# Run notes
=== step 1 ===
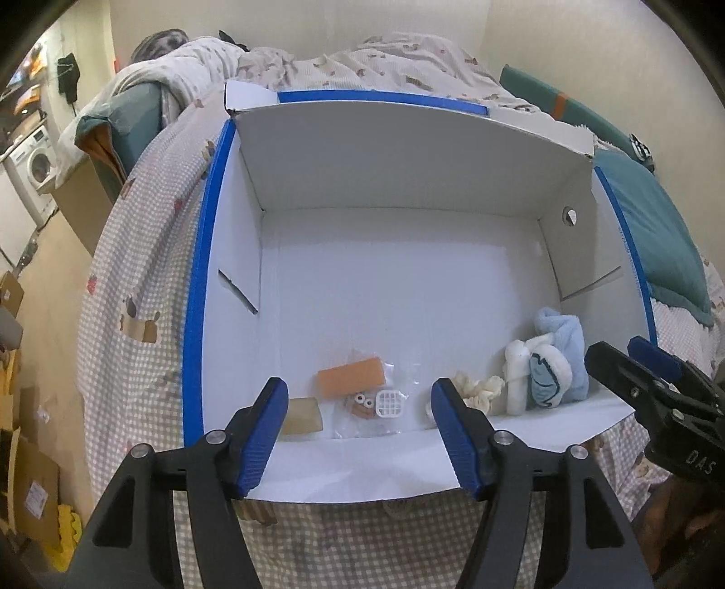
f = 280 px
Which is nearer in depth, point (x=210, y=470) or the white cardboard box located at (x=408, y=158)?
Point (x=210, y=470).
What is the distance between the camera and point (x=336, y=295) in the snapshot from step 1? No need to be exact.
24 cm.
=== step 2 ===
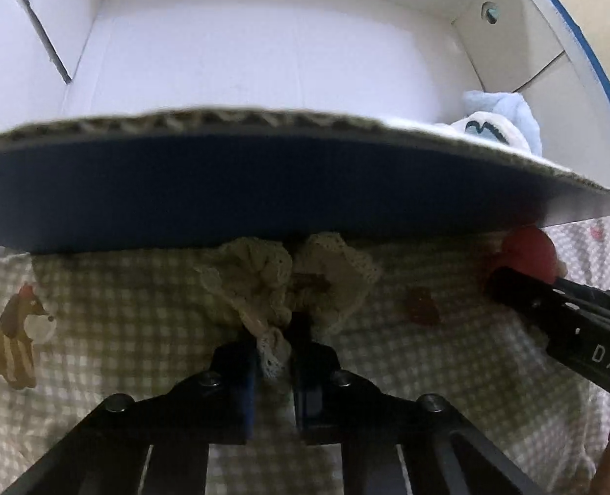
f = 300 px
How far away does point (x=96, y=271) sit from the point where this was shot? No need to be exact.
11 cm.
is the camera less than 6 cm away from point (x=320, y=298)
No.
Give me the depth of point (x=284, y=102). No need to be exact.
16 cm.
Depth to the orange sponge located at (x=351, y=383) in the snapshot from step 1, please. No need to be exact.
21 cm.
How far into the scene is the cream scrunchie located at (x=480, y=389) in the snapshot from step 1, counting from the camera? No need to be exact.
20 cm.
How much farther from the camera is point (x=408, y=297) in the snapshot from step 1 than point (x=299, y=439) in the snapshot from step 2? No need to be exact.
15 cm.
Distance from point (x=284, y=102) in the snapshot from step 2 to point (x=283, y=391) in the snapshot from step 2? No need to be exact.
15 cm.
